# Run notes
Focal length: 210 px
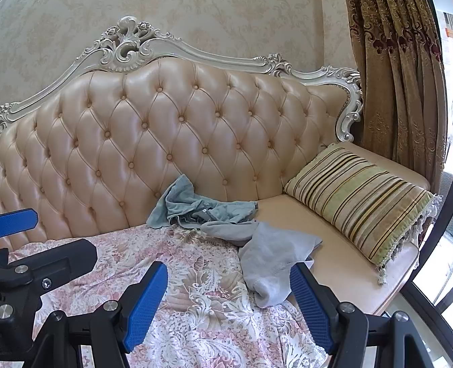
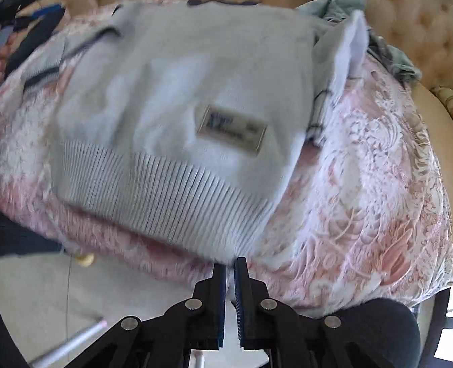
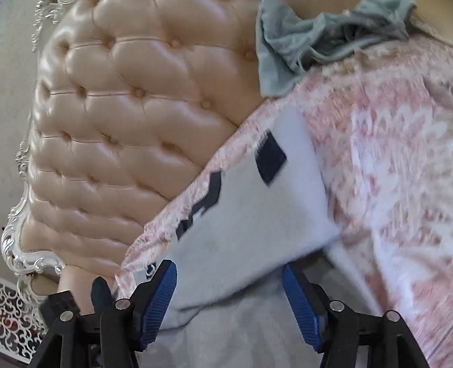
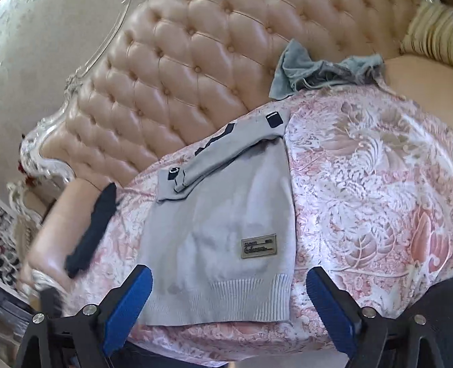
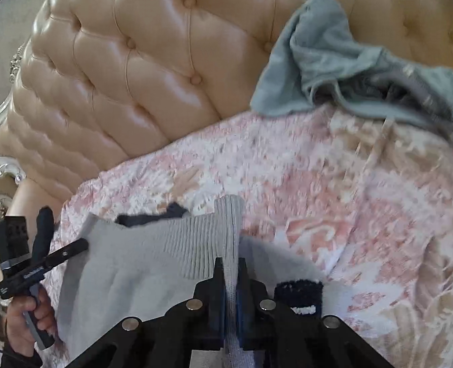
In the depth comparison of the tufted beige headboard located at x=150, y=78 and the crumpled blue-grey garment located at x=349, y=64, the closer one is the crumpled blue-grey garment.
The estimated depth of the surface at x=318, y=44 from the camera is 20.2 centimeters.
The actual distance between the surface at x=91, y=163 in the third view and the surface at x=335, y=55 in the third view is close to 56.4 centimeters.
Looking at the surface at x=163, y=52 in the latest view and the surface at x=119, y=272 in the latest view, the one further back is the surface at x=163, y=52 in the latest view.
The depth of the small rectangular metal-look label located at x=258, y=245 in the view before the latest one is 24.0 centimeters.
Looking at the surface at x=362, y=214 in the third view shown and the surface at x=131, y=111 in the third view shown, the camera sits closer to the surface at x=362, y=214 in the third view shown.
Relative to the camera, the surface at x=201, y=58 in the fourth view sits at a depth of 58.1 centimeters.
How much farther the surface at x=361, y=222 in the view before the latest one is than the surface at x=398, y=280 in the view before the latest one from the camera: 6.4 centimeters.
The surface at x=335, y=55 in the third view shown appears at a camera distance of 23.0 centimeters.
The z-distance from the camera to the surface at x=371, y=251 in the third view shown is 9.5 centimeters.
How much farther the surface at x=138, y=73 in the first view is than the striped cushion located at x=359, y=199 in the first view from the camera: 8.5 centimeters.
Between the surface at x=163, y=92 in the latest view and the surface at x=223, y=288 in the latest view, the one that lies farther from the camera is the surface at x=163, y=92 in the latest view.
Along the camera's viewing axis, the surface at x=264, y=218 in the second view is 12.9 centimeters out.
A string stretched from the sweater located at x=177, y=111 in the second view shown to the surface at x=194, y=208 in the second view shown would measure 7.0 centimeters.
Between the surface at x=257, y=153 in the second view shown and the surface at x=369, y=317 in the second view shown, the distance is 16.9 centimeters.
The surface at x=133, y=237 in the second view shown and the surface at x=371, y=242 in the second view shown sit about 19.0 centimeters from each other.
